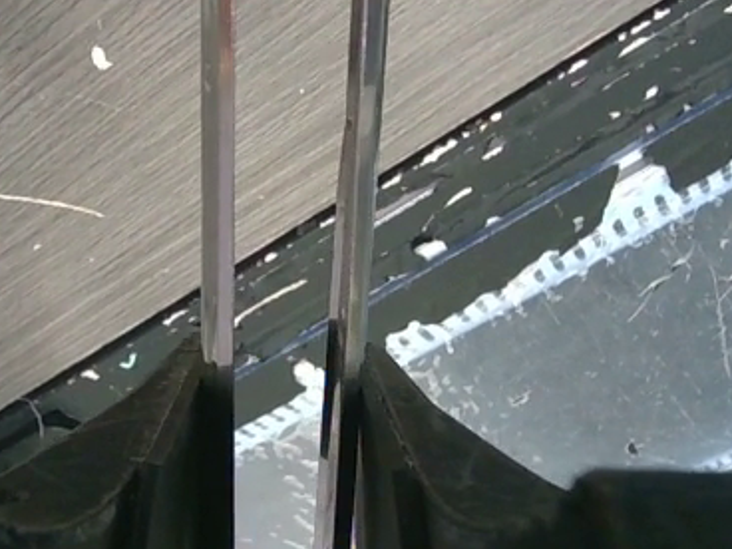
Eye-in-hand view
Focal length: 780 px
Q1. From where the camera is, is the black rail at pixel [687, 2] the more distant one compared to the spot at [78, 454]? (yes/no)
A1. Yes.

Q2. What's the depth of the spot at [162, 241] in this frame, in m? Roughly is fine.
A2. 0.32

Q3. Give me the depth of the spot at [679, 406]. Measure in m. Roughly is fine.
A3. 0.57

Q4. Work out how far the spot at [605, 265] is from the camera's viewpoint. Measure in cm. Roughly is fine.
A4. 41

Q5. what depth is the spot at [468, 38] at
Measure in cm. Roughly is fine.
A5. 29

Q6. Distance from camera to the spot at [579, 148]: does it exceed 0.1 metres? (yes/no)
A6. Yes.

